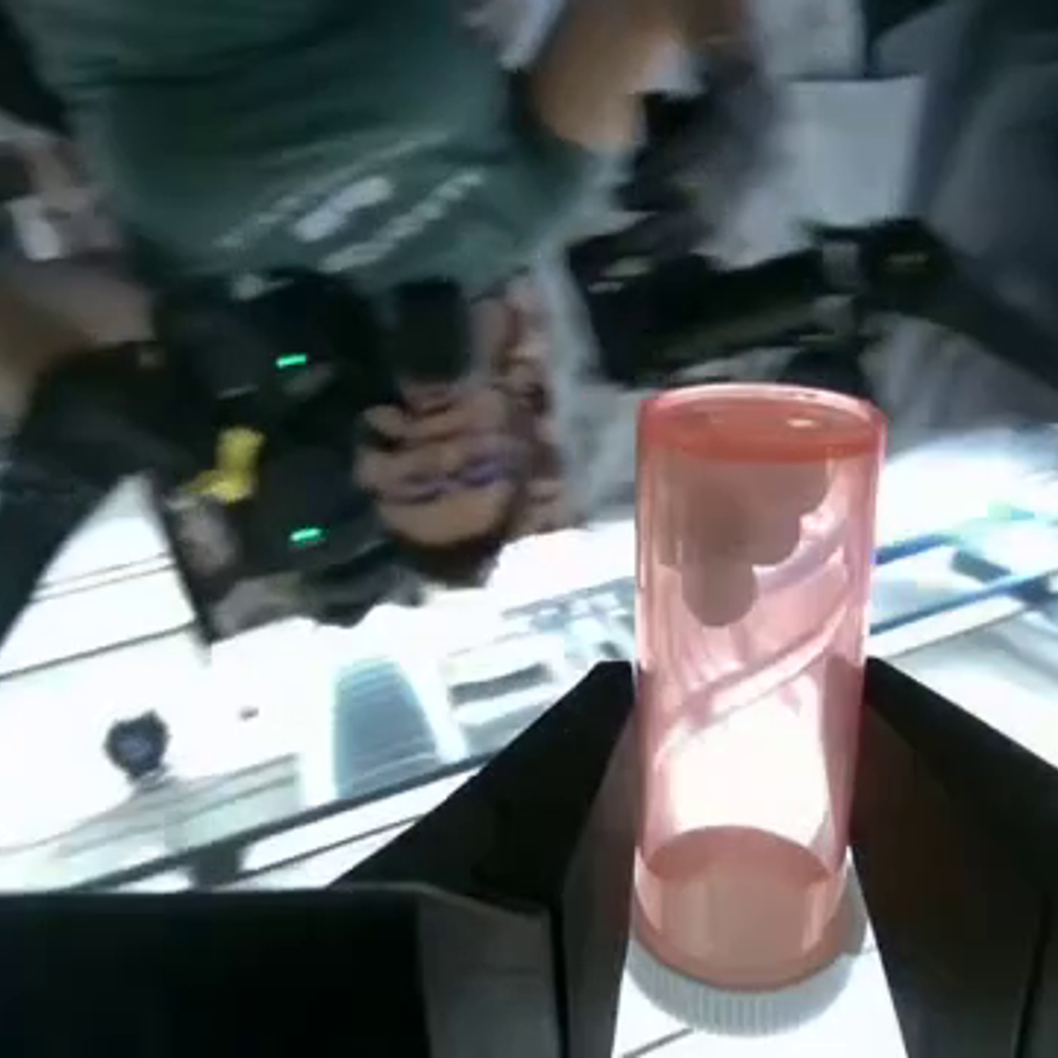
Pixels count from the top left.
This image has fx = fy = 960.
> I need the width of the pink bottle at (762, 454).
2.2 centimetres
> How long is it, the pink bottle at (762, 454)?
6.1 centimetres
